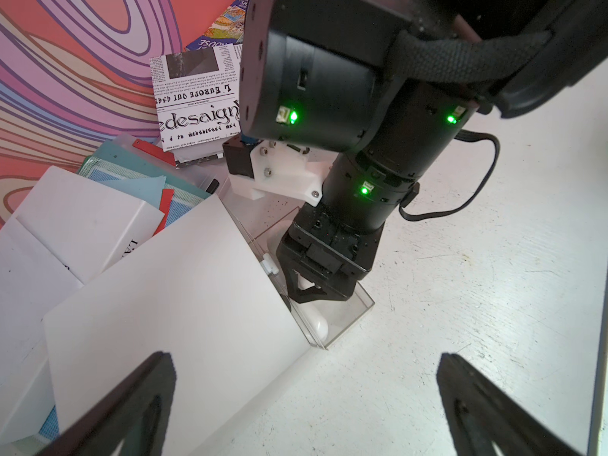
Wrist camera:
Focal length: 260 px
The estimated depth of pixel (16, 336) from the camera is 12 inches.
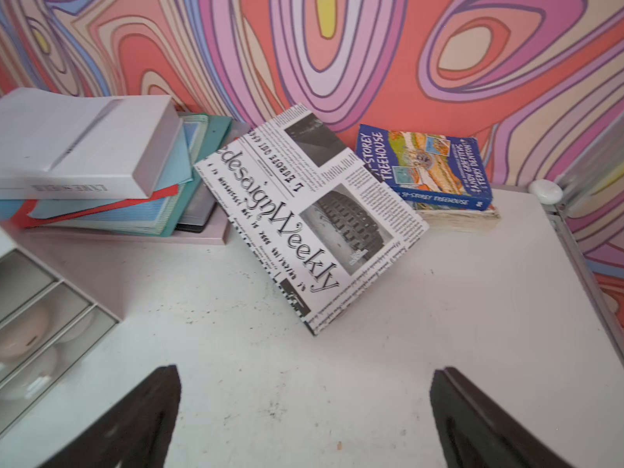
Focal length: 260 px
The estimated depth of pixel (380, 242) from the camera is 12 inches.
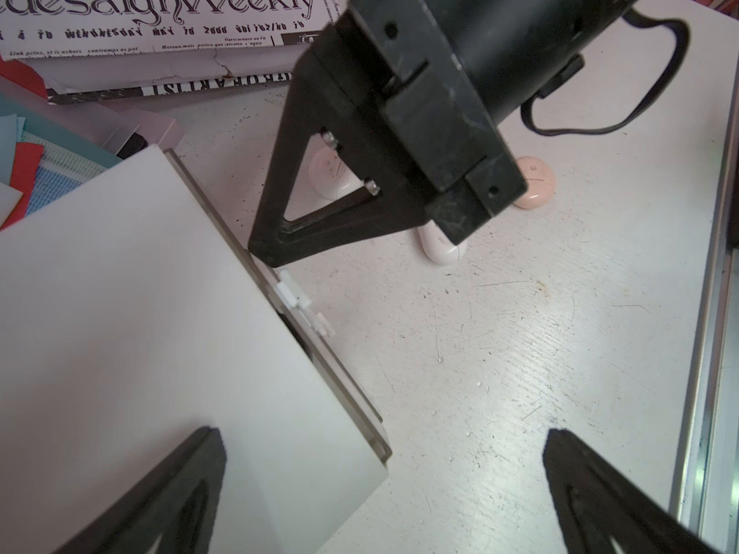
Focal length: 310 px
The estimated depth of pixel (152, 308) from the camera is 5 inches.
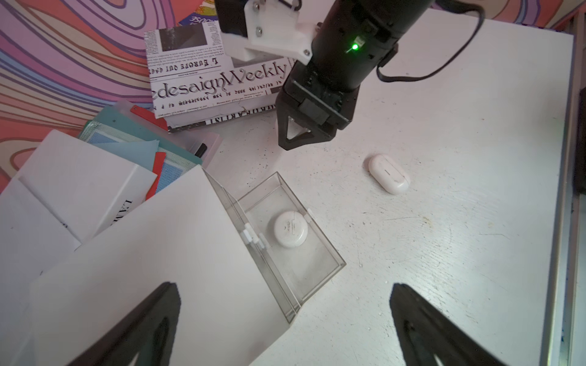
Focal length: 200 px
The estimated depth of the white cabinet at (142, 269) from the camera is 7 inches.
